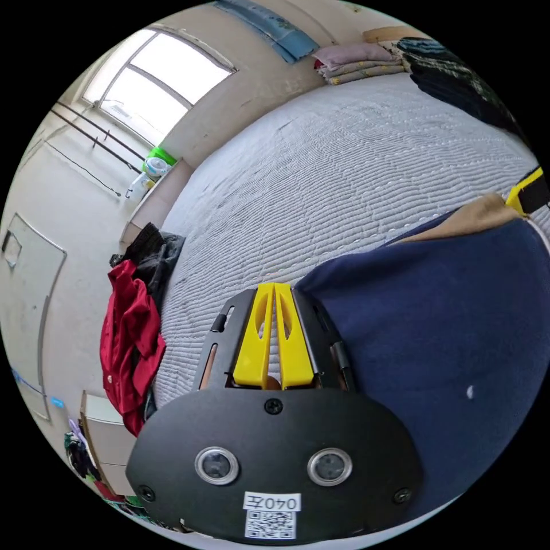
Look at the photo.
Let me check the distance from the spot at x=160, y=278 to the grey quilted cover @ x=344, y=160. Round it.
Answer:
The vector from the spot at x=160, y=278 to the grey quilted cover @ x=344, y=160 has a length of 52 centimetres.
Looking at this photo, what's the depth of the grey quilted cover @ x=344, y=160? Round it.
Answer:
From the lens, the grey quilted cover @ x=344, y=160 is about 22 centimetres away.
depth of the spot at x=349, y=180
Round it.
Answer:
In camera coordinates, the spot at x=349, y=180 has a depth of 19 centimetres.
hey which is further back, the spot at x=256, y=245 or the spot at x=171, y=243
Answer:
Between the spot at x=256, y=245 and the spot at x=171, y=243, the object deeper in the scene is the spot at x=171, y=243.
